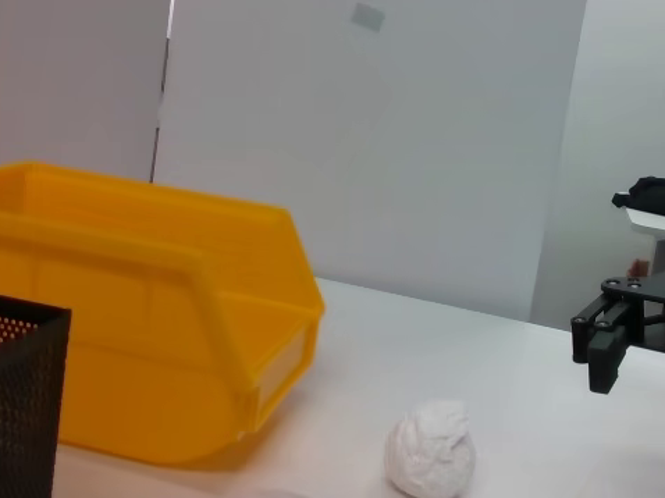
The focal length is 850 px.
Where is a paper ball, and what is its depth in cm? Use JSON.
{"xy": [431, 448], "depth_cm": 47.9}
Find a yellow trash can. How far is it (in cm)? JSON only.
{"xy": [148, 317], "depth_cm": 43.2}
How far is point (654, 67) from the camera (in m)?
2.784
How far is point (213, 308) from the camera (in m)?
0.421
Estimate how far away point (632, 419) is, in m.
0.633
